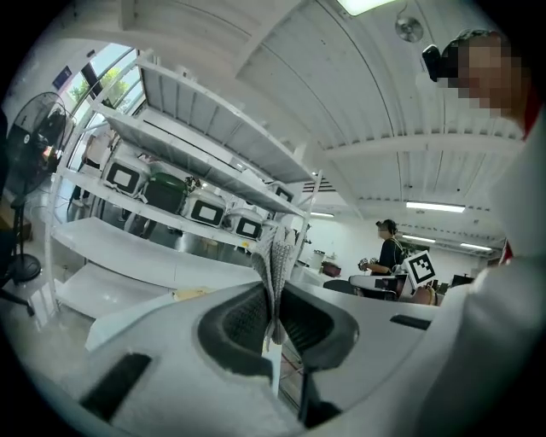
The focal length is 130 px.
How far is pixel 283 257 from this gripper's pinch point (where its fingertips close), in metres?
0.03

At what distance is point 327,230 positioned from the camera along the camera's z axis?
4940 millimetres

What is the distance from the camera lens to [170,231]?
2.79 metres

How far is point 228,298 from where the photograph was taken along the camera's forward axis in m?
0.07

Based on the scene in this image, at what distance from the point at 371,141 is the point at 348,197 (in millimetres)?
1829

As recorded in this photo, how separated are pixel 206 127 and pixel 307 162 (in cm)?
151.8

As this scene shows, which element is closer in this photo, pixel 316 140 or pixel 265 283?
pixel 265 283

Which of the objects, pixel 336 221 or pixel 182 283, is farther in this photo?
pixel 336 221

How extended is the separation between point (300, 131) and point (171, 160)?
6.263ft

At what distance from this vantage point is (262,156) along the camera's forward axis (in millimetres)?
1309

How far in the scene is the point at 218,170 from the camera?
77.4 centimetres

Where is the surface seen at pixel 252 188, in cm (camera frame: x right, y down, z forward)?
(-14.6, -20.6, 93.8)

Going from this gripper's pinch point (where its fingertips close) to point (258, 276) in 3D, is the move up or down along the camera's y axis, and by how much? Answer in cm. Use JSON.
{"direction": "down", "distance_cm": 68.2}

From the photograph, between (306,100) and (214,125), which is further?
(306,100)

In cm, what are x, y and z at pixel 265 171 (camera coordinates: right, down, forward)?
(-8.0, -59.2, 164.6)

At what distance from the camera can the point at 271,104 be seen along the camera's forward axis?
5.014ft

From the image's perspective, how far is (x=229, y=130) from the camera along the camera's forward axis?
1020mm

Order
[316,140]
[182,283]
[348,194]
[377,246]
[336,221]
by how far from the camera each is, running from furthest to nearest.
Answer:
[336,221]
[377,246]
[348,194]
[316,140]
[182,283]

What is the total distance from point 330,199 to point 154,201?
180.82 inches

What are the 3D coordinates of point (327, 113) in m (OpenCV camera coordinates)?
(0.790, -1.470, 1.467)

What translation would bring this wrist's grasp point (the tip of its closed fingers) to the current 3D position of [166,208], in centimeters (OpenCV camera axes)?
(-75.0, -10.4, 65.4)

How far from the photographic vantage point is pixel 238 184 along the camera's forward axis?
1.12m

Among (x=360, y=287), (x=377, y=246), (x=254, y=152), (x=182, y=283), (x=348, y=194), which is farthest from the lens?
(x=377, y=246)

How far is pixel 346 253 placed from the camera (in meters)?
4.08

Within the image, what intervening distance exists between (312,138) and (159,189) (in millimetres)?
2260

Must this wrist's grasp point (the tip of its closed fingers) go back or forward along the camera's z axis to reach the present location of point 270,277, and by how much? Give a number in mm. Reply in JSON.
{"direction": "back", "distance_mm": 27}

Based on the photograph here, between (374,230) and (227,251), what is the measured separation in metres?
4.80
